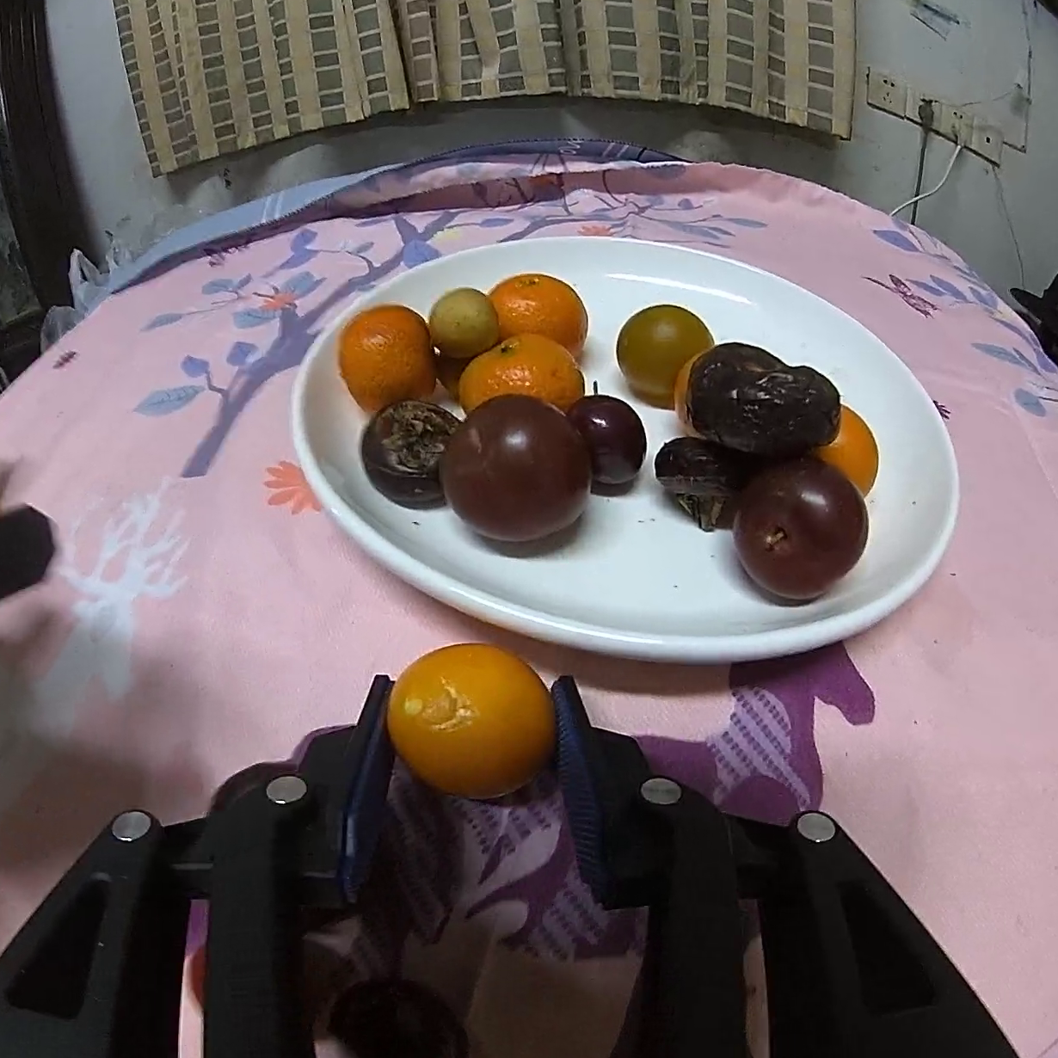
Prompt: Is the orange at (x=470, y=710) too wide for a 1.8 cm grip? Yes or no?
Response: yes

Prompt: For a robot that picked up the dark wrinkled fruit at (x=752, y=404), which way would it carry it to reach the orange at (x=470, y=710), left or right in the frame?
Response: left

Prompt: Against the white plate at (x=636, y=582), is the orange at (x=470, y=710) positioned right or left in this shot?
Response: left

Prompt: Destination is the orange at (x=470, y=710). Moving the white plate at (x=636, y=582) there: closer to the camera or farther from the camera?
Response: closer

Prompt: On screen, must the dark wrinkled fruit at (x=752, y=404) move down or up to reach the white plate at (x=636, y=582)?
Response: down

